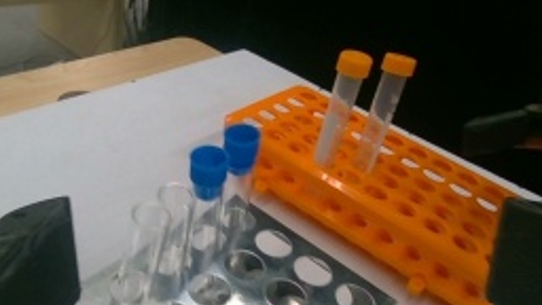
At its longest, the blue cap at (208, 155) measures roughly 2.1 cm.
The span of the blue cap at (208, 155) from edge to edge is 1.4 cm.
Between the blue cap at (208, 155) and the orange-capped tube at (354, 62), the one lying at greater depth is the orange-capped tube.
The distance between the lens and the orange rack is 32.2 cm.
